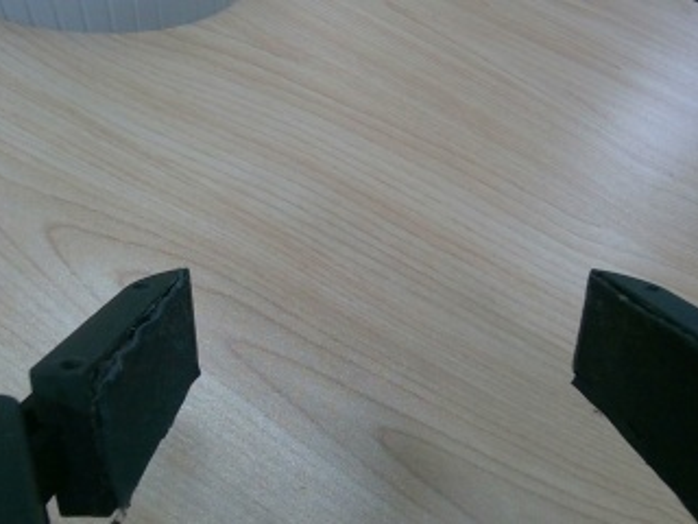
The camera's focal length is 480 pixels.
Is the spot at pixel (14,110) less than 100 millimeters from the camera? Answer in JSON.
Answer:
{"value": false}
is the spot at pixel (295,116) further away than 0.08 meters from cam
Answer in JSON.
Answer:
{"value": true}
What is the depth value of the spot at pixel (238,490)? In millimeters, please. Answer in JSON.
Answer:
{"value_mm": 116}
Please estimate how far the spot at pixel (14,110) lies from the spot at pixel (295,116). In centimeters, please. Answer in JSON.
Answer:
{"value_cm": 10.3}
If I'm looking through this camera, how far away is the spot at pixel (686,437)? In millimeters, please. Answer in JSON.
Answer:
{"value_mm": 70}
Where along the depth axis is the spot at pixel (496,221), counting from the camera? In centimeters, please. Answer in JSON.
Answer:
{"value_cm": 19.1}
